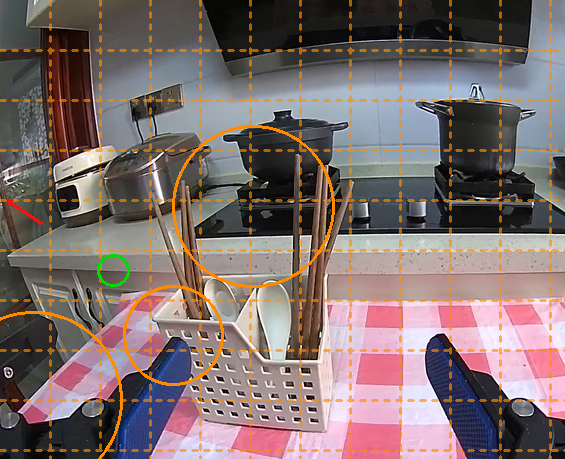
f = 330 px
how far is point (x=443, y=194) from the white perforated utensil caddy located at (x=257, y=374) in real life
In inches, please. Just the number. 22.8
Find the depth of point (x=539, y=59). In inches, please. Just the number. 27.9
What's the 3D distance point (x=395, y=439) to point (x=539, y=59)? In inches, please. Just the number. 45.0
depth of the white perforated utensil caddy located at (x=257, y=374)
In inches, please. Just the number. 10.6
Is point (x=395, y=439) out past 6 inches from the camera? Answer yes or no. yes
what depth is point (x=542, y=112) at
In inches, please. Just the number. 30.2
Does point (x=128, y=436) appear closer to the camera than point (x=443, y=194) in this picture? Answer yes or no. yes
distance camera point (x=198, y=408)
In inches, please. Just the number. 12.3
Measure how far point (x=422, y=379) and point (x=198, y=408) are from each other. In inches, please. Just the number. 10.2
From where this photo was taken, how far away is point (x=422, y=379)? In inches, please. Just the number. 13.0
